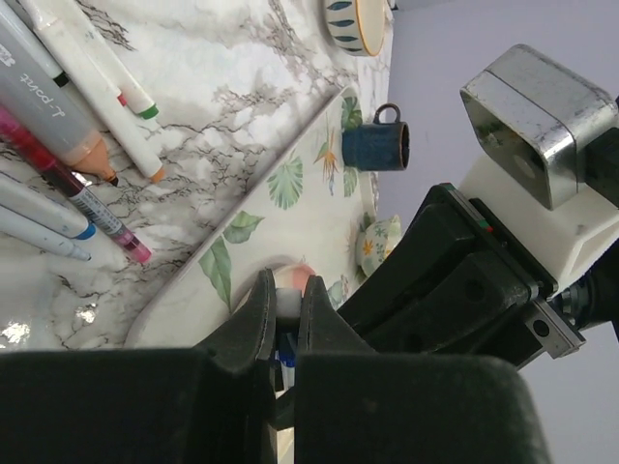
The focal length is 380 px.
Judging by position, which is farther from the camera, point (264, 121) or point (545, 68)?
point (264, 121)

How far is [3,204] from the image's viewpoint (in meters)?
0.159

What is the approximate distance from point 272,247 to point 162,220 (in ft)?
0.433

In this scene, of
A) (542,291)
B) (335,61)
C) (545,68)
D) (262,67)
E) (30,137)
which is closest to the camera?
(545,68)

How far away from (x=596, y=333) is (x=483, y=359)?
700 mm

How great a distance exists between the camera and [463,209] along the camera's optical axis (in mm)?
153

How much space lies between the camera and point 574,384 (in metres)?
0.582

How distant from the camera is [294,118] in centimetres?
39.6

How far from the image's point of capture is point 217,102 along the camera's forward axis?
28.6cm

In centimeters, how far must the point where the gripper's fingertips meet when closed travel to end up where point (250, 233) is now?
18.9

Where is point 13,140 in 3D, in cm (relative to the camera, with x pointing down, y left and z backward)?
(-4.1, 12.9, -16.2)

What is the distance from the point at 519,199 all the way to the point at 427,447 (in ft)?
0.451

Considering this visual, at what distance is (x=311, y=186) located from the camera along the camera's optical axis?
1.415 ft

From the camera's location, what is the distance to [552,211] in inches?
5.20

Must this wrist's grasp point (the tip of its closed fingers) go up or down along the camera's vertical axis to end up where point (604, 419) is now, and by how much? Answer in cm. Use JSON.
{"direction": "down", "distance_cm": 25.6}

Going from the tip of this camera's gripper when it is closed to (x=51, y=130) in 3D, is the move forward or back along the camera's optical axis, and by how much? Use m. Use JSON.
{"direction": "forward", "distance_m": 0.019}

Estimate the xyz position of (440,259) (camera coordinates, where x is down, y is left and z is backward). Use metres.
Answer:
(0.009, -0.050, -0.147)

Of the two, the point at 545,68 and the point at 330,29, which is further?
the point at 330,29

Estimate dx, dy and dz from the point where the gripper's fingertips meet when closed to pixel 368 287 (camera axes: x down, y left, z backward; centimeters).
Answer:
(0.4, -3.1, -1.8)

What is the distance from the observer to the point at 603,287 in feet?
0.609

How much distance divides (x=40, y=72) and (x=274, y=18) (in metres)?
0.240

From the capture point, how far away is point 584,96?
103mm

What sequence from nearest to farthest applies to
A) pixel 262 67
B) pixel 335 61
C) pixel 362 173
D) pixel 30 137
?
pixel 30 137, pixel 262 67, pixel 335 61, pixel 362 173

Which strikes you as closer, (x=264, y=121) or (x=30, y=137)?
(x=30, y=137)

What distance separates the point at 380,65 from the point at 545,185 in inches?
24.20

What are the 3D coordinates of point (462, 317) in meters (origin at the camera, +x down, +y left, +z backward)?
(0.029, -0.054, -0.135)

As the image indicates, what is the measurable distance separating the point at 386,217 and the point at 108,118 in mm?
610
